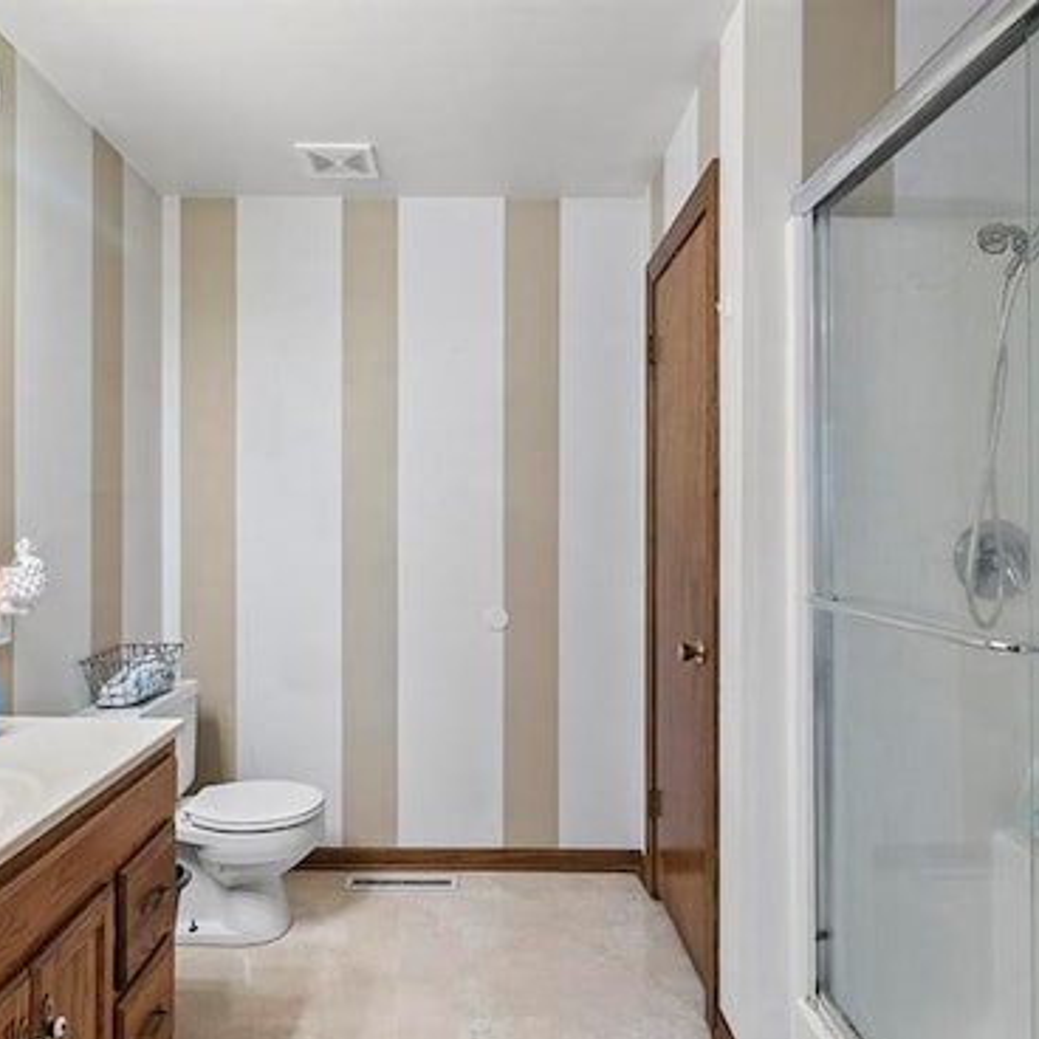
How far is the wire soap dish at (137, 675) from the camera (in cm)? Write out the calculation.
Opposite edges: (82, 676), (179, 669)
Actual size ≈ 29.1 cm
Apparent size = sqrt((179 - 82)^2 + (676 - 669)^2) = 97 px
Focal length ≈ 890 px
Depth = focal length * actual size / apparent size = 890 * 29.1 / 97 = 267.0 cm
